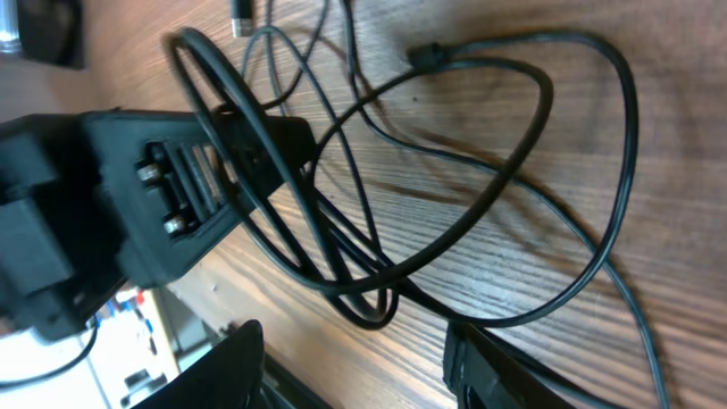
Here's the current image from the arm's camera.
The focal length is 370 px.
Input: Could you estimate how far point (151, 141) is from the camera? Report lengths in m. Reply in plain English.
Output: The camera sees point (151, 141) at a depth of 0.129 m.
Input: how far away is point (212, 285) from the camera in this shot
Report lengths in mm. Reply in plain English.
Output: In this image, the depth of point (212, 285) is roughly 546 mm.
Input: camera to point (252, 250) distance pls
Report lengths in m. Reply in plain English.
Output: Point (252, 250) is at a depth of 0.394 m.
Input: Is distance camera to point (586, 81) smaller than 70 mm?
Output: Nope
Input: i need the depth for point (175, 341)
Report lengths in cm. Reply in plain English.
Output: The range from the camera to point (175, 341) is 202.6 cm.
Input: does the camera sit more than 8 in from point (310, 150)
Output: Nope
